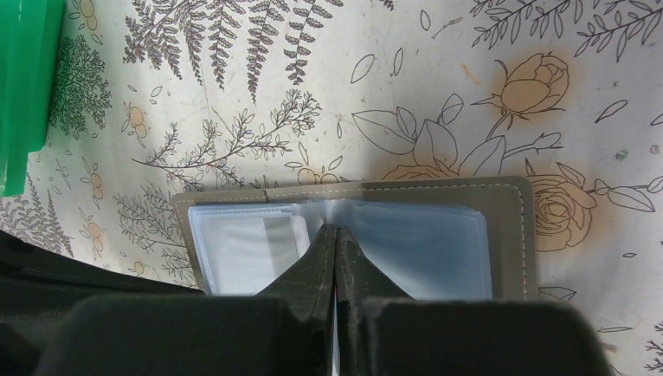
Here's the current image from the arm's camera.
In camera coordinates, pixel <267, 71> has a depth of 0.152 m.
The 3D distance between pixel <63, 200> and pixel <415, 107> comes to 0.244 m.
The depth of pixel <415, 107> is 0.128 m.
